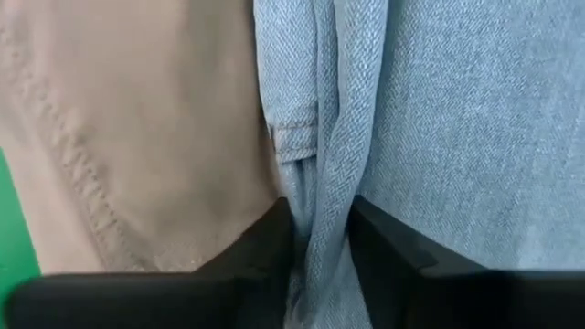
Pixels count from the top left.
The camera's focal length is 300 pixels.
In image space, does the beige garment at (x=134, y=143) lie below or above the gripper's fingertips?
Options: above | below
above

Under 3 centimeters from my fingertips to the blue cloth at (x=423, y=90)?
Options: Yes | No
No

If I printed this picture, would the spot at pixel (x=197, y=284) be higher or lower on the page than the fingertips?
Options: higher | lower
lower

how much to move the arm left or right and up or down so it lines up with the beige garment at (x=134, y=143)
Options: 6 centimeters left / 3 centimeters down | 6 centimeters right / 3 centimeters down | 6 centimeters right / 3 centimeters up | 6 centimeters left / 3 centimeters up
6 centimeters left / 3 centimeters up

